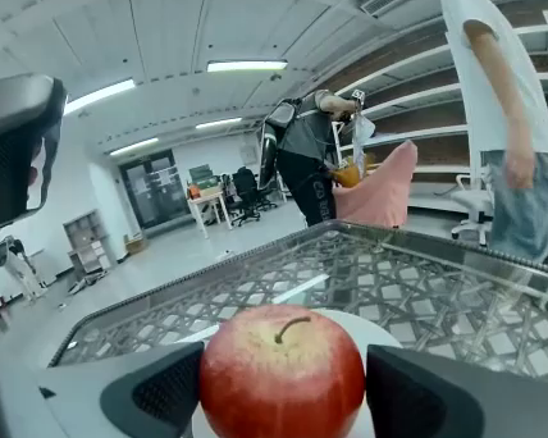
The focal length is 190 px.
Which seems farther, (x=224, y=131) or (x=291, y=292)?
(x=224, y=131)

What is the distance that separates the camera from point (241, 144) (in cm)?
572.4

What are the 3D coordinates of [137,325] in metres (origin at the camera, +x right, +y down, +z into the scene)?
(-0.204, 0.149, 0.226)

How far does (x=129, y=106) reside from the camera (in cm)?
273.6

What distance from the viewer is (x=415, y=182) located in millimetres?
2352

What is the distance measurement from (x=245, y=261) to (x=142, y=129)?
4.997 meters

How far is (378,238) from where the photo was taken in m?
0.300

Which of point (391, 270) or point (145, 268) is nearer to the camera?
point (391, 270)

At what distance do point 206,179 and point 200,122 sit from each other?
2.099 metres

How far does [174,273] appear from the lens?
2195 mm

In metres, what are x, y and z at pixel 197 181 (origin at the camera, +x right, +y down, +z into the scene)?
(-1.291, -0.658, 3.212)

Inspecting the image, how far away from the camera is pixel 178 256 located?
2.782m

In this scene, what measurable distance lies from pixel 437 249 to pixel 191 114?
5.010 m

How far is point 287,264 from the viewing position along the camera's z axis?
1.003ft

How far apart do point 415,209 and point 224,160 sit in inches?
196.96

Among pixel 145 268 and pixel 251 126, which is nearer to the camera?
pixel 145 268

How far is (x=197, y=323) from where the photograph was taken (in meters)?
0.211
